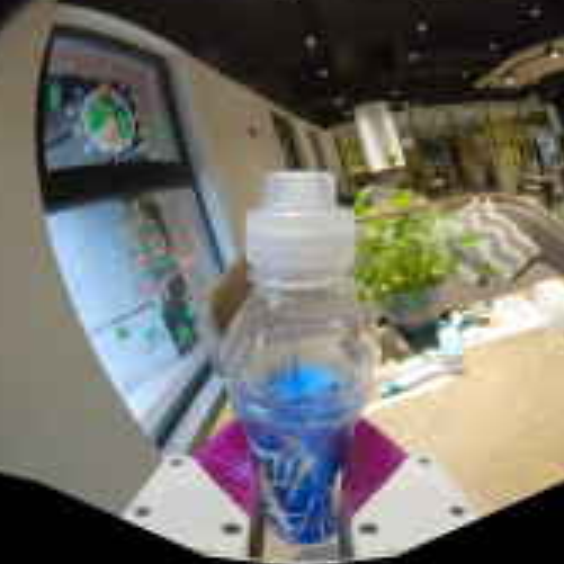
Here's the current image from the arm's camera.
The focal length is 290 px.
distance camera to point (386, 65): 3706 millimeters.
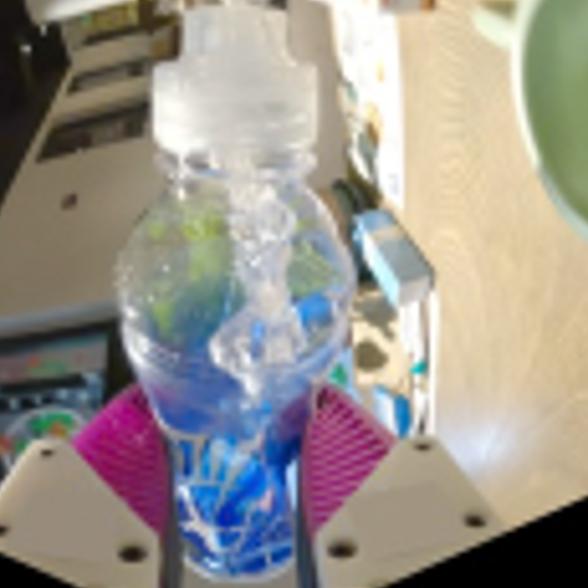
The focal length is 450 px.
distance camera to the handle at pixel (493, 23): 156 millimeters.
